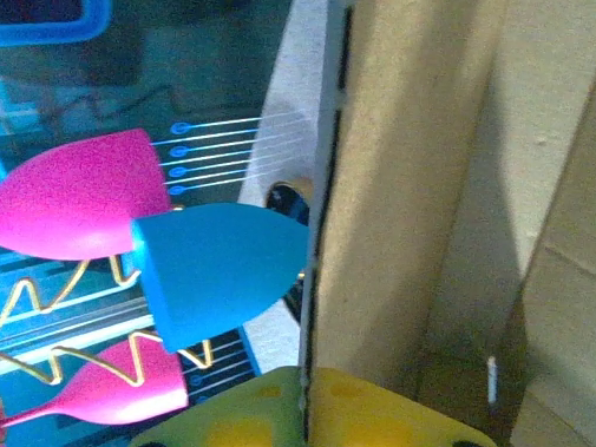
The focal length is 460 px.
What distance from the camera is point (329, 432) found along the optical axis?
0.067 m

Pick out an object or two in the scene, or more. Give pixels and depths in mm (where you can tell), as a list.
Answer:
- box (393, 170)
- blue cup (217, 269): 253 mm

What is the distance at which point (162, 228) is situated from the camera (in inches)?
9.96

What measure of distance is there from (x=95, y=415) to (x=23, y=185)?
0.255 metres

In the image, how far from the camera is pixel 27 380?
2.287 ft

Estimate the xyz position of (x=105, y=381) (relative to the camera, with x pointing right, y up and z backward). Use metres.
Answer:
(-0.179, -0.147, -0.428)

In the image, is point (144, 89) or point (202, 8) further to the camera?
point (144, 89)

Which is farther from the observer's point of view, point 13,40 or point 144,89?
point 144,89

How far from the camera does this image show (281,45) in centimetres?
40.8

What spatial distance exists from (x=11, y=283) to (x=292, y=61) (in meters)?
0.449

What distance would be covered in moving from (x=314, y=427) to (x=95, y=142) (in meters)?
0.279

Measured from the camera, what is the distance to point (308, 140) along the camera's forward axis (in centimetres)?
40.5

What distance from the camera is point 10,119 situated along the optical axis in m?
0.367

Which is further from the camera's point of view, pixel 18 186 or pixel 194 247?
pixel 18 186

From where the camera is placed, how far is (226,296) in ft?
0.845

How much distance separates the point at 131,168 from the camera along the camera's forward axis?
29.4 centimetres

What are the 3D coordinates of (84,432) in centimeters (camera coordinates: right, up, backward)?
(-31.8, -31.1, -68.5)

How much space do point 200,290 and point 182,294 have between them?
0.40 inches
